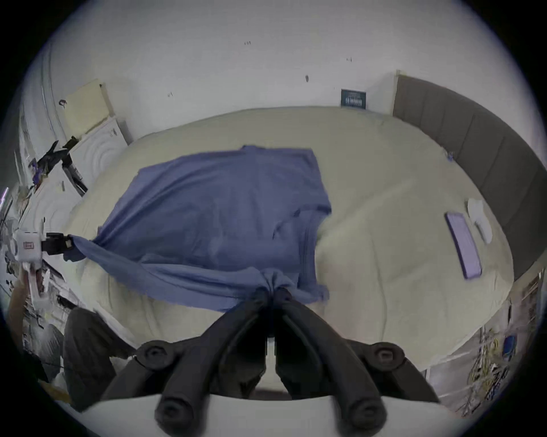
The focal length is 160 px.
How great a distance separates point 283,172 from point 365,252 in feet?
0.733

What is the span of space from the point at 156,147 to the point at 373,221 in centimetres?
97.0

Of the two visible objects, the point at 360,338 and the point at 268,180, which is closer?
the point at 360,338

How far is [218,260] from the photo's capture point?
0.741 ft

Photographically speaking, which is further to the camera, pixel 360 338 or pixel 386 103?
pixel 386 103

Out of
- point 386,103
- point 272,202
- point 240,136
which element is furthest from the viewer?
point 386,103

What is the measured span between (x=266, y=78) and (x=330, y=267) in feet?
3.600

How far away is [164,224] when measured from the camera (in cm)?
27.1

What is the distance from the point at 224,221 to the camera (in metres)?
0.273

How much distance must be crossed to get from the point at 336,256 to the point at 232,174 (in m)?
0.271

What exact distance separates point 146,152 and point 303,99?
38.67 inches

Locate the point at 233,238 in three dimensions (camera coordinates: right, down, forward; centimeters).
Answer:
(-6.4, 3.1, 25.1)

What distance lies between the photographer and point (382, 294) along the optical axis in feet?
0.591

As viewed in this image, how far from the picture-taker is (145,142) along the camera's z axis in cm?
83.8

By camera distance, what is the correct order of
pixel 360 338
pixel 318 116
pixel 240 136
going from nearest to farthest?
pixel 360 338, pixel 240 136, pixel 318 116

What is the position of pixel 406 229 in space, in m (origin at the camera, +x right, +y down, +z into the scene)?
(0.246, 0.020, 0.233)

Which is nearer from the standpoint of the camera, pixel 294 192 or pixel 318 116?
pixel 294 192

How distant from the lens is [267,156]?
385mm

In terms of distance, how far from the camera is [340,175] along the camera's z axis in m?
0.337

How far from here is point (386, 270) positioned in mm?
200

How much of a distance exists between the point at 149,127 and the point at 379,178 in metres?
1.653

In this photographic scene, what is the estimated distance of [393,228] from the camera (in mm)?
240

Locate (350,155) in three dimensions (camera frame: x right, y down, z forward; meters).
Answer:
(0.210, -0.171, 0.387)
